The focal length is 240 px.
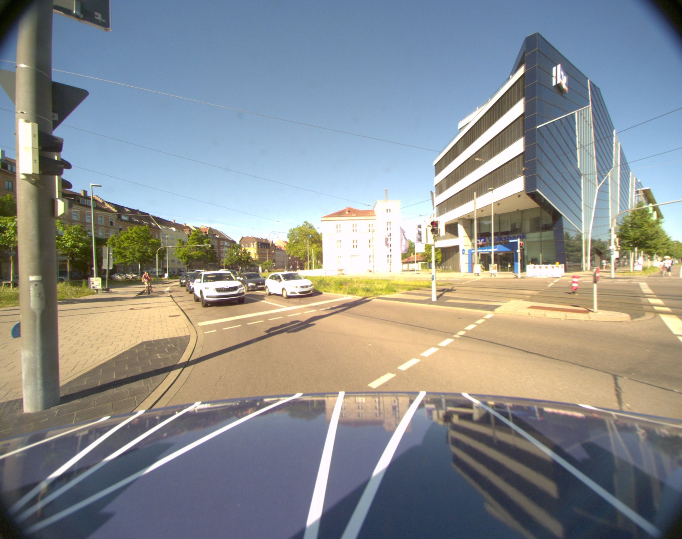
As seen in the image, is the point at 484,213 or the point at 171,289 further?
the point at 484,213

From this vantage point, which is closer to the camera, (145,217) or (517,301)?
(517,301)

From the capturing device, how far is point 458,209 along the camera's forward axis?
116 feet

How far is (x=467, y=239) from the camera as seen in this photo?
3623 cm

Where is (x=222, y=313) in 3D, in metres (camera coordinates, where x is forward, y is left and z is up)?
(9.77, 4.88, -1.68)

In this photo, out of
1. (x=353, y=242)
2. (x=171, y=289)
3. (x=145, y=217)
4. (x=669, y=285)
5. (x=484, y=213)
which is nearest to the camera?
(x=669, y=285)

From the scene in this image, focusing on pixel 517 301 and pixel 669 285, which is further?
pixel 669 285

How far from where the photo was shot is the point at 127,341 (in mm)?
5953

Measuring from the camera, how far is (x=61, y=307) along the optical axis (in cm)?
1151

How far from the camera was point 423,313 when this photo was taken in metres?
7.98

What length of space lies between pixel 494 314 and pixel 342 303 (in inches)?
232

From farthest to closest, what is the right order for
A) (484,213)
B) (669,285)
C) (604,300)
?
(484,213)
(669,285)
(604,300)

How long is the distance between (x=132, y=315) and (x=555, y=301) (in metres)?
16.6

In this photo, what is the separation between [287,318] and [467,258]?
115 ft

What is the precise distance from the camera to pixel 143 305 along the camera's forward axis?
12.1m

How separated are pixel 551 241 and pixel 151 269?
8810 cm

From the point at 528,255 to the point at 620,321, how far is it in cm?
3305

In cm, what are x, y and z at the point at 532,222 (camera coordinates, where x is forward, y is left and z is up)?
(3172, -2527, 659)

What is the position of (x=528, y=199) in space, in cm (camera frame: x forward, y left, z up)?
(2625, -2043, 797)

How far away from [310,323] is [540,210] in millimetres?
35714

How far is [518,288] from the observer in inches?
567

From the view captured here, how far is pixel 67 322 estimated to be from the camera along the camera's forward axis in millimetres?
8122

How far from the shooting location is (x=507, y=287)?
49.8 ft
